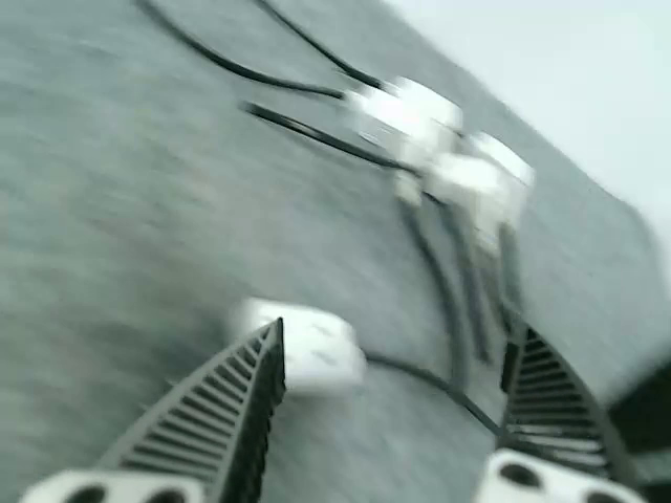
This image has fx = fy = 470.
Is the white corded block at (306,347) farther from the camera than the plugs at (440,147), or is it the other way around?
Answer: That's the plugs.
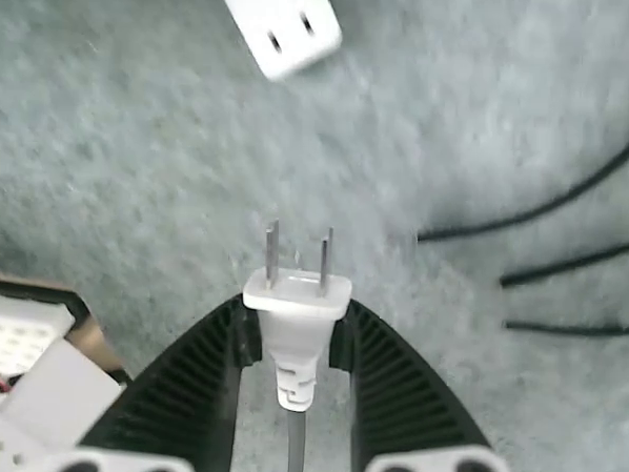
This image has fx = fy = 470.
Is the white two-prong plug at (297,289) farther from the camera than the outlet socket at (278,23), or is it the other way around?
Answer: That's the outlet socket.
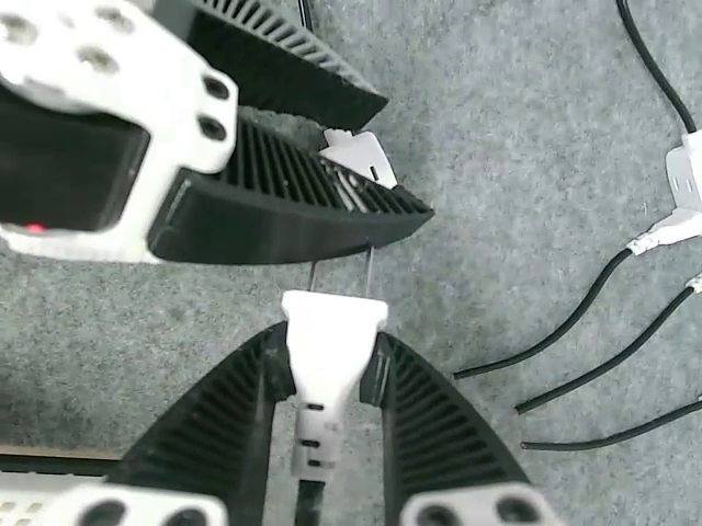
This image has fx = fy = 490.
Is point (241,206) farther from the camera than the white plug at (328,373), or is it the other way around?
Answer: That's the white plug at (328,373).
